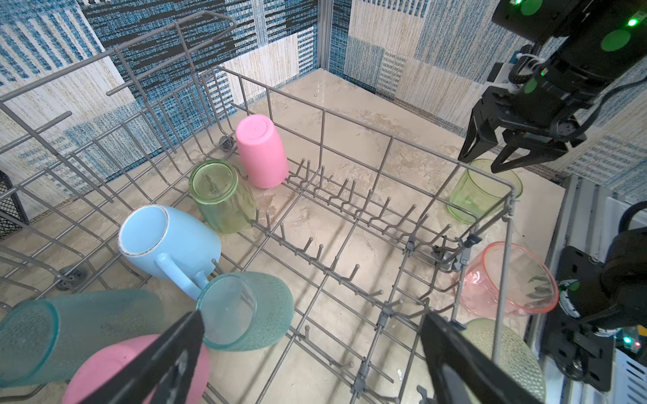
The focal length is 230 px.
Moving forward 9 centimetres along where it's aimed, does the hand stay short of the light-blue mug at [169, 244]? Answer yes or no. yes
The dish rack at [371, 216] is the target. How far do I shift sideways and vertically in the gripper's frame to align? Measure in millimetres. right: 121 millimetres, down: 140 millimetres
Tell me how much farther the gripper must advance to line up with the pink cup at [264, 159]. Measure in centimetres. approx. 27.6 centimetres
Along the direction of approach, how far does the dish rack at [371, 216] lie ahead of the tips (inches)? approx. 12.1 inches
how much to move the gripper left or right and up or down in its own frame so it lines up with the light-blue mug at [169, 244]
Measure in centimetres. left: 15.1 centimetres, down: 6.8 centimetres
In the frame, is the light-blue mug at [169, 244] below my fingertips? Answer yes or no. no
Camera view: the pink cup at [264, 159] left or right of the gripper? left
